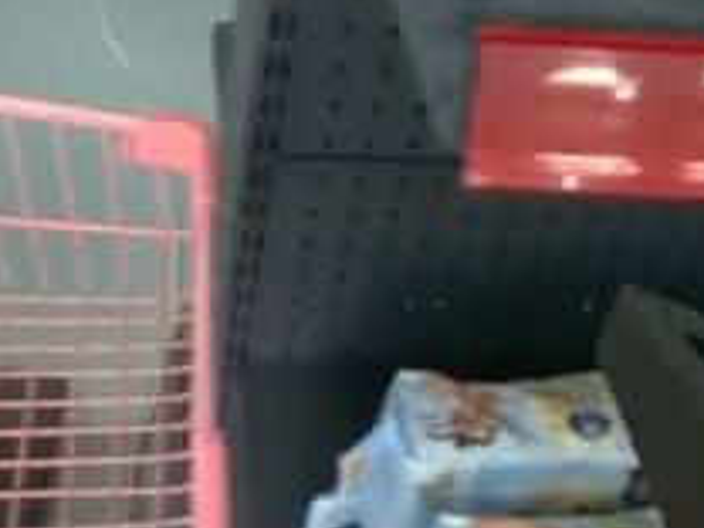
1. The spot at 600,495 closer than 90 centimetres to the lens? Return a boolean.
True
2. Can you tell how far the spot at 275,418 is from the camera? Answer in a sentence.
The camera depth at the spot at 275,418 is 75.0 centimetres.
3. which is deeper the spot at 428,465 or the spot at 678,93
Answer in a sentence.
Ranking the spot at 428,465 and the spot at 678,93 by depth, the farther comes out as the spot at 428,465.
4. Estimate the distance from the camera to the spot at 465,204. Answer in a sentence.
The camera sees the spot at 465,204 at a depth of 72.2 centimetres.
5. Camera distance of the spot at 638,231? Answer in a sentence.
By my estimate, the spot at 638,231 is 75.5 centimetres from the camera.
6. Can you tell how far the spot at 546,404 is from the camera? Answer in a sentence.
Relative to the camera, the spot at 546,404 sits at a depth of 64.6 centimetres.
